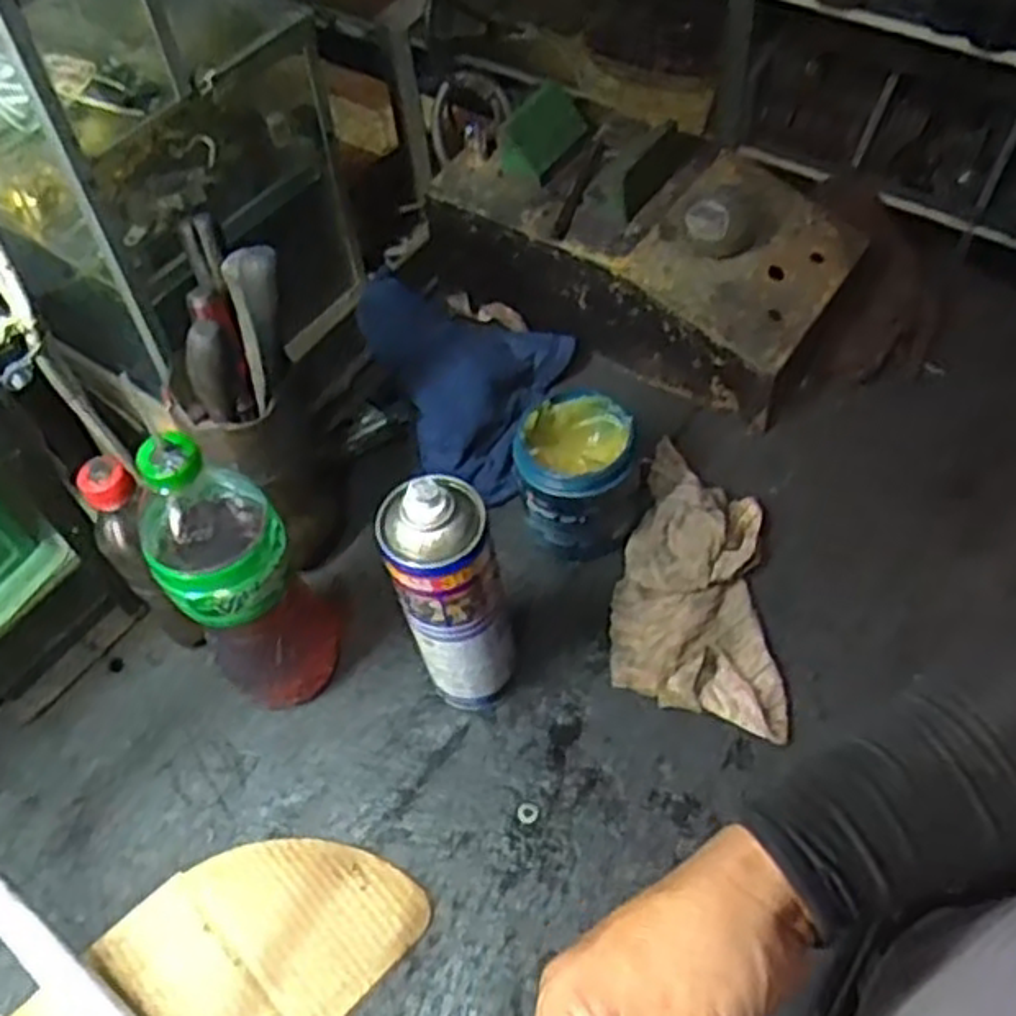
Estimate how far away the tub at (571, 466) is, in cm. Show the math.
Opposite edges: (578, 391), (578, 560)
Real span ≈ 12.9 cm
Span in the image = 560 - 391 = 169 px
Focal length ≈ 990 px
Distance = focal length × real span / span in the image = 990 × 12.9 / 169 = 75.6 cm
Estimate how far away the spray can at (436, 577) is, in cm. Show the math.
Opposite edges: (420, 476), (472, 709)
Real span ≈ 15.3 cm
Span in the image = √((472 - 420)² + (709 - 476)²) = 239 px
Distance = focal length × real span / span in the image = 990 × 15.3 / 239 = 63.4 cm
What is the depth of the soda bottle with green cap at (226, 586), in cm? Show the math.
Opposite edges: (148, 437), (312, 698)
Real span ≈ 19.6 cm
Span in the image = √((312 - 148)² + (698 - 437)²) = 308 px
Distance = focal length × real span / span in the image = 990 × 19.6 / 308 = 63.0 cm
